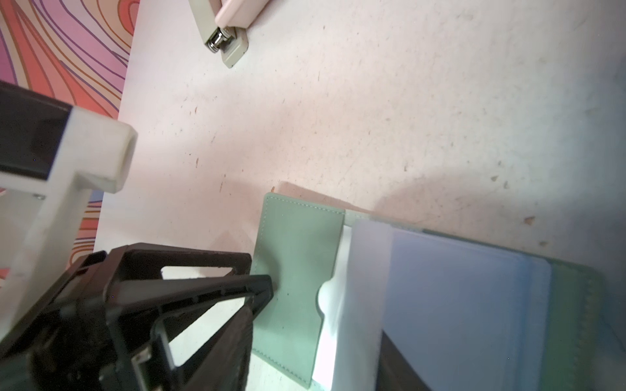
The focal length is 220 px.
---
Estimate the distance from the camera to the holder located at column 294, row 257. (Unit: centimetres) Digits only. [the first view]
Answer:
14.3
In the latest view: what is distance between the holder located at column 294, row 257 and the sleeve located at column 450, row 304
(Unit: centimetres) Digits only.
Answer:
8.5
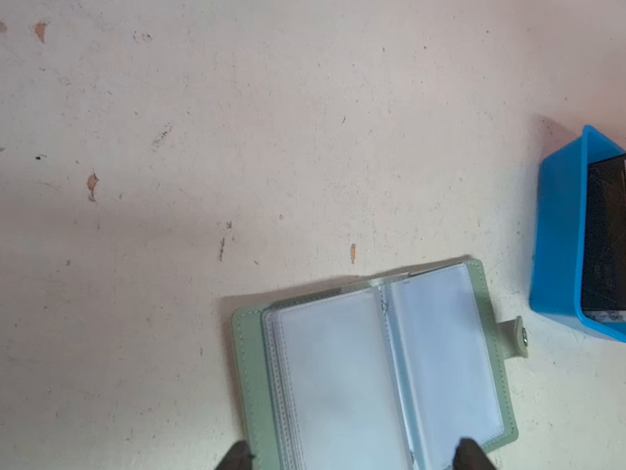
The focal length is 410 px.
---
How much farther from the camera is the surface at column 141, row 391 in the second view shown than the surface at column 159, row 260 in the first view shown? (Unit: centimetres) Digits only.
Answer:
2.7
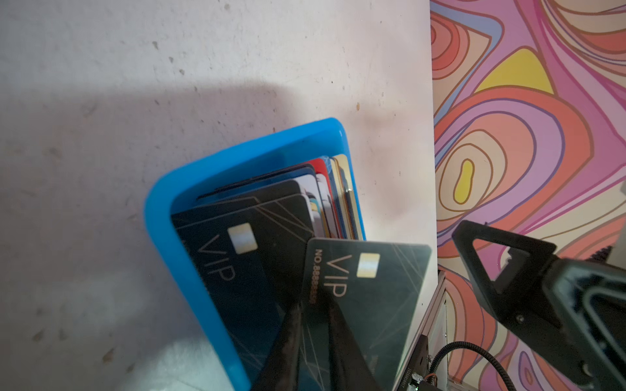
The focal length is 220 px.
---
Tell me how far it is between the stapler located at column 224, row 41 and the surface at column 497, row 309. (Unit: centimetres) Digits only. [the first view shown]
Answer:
26.6
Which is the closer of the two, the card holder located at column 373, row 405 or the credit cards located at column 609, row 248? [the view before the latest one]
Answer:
card holder
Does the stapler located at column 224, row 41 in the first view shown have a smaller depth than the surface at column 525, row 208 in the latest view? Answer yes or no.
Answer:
yes
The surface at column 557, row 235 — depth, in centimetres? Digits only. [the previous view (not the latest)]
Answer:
25.8
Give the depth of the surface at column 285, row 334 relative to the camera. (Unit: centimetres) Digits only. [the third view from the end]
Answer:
14.2
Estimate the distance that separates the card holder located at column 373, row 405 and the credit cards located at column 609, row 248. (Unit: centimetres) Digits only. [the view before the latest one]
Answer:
18.9
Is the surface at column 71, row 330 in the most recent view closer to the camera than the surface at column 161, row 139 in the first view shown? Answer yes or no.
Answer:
yes
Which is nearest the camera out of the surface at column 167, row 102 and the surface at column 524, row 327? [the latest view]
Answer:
surface at column 167, row 102
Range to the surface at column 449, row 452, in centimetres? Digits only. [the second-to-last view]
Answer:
21.1
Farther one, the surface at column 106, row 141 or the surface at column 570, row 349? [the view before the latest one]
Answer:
surface at column 570, row 349
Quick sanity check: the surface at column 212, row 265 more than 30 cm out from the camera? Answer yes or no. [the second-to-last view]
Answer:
no
